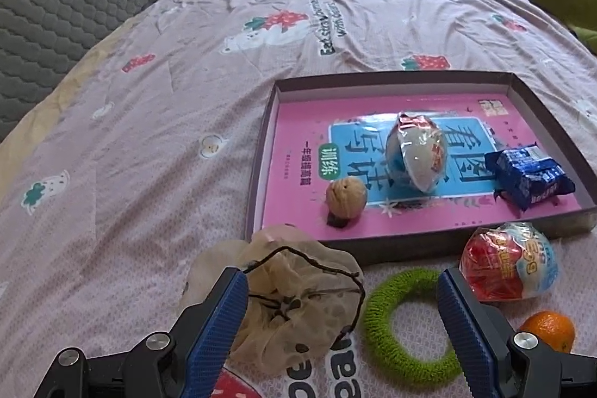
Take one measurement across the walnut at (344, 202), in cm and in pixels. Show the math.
True size ≈ 3.1 cm
Endpoints: (325, 202), (366, 202)
Apparent size = 366 - 325 = 41 px
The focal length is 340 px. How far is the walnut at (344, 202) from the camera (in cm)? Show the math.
Depth = focal length × true size / apparent size = 340 × 3.1 / 41 = 25.7 cm
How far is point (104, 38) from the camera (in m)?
0.703
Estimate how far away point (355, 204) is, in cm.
25.1
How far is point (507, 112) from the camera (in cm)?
36.1
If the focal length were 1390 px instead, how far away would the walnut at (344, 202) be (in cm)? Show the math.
Depth = focal length × true size / apparent size = 1390 × 3.1 / 41 = 105.1 cm
